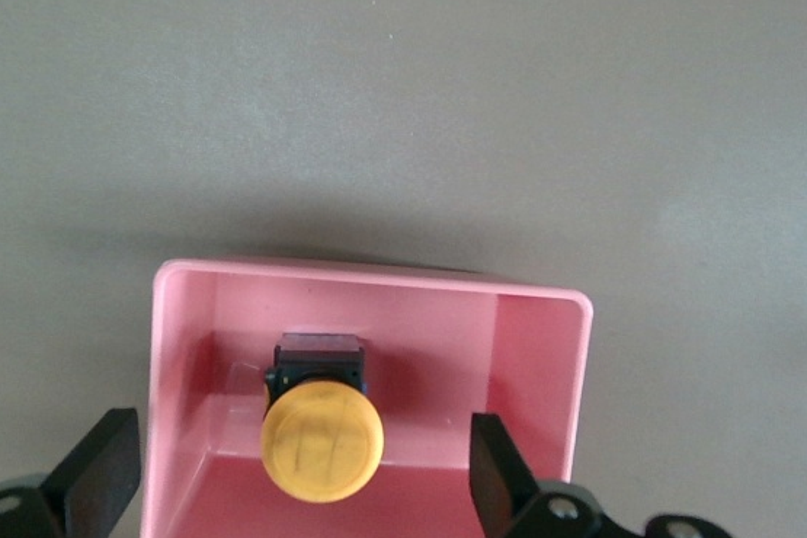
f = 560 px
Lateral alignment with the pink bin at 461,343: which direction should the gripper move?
right
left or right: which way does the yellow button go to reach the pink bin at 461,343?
right
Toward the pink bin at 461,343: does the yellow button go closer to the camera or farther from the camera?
farther
